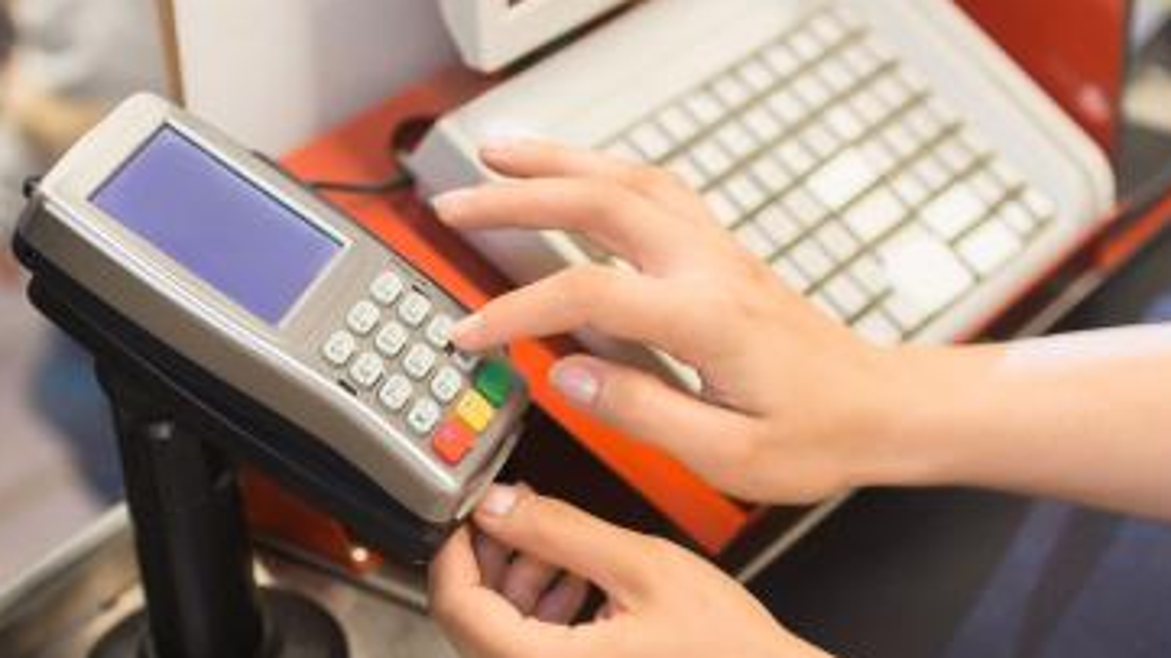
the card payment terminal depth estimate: 4.3 feet
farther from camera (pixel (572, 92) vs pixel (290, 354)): pixel (572, 92)
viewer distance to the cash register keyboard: 5.2 feet
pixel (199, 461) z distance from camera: 4.5 feet
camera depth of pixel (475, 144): 4.8 feet
